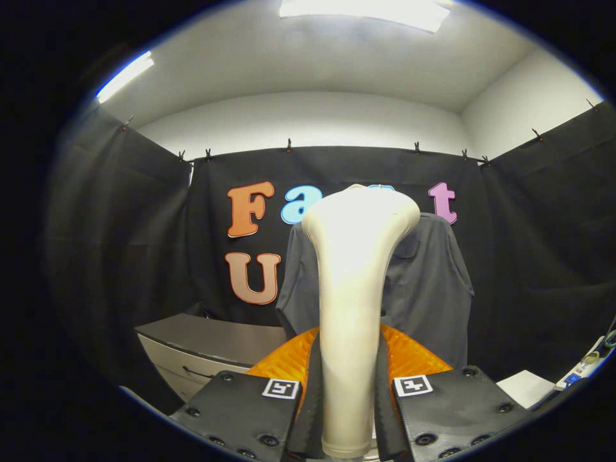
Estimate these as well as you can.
measured depth of the spot at pixel (264, 159) - 124.3 cm
the spot at pixel (335, 270) distance from viewpoint - 12.3 cm
closer to camera (the spot at pixel (201, 369) vs the spot at pixel (506, 287)) - the spot at pixel (201, 369)
the spot at pixel (292, 260) depth (from camera) - 47.7 cm
further back: the spot at pixel (467, 286) or the spot at pixel (240, 222) - the spot at pixel (240, 222)
distance from the spot at pixel (506, 287) to the spot at pixel (264, 159) - 175.3 cm
